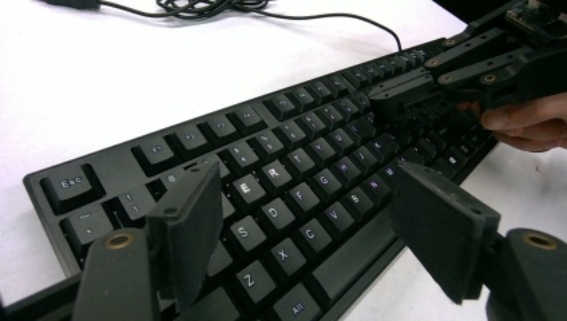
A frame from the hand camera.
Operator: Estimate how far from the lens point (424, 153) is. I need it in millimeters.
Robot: Roughly 210 millimeters from the viewpoint.
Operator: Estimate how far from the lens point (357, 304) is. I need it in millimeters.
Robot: Roughly 151 millimeters from the viewpoint.
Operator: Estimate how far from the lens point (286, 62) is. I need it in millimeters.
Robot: Roughly 264 millimeters from the viewpoint.
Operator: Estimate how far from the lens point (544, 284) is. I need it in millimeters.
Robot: Roughly 52 millimeters from the viewpoint.
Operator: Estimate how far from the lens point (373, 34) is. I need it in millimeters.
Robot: Roughly 352 millimeters from the viewpoint.
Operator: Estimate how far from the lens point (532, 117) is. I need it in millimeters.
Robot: Roughly 177 millimeters from the viewpoint.
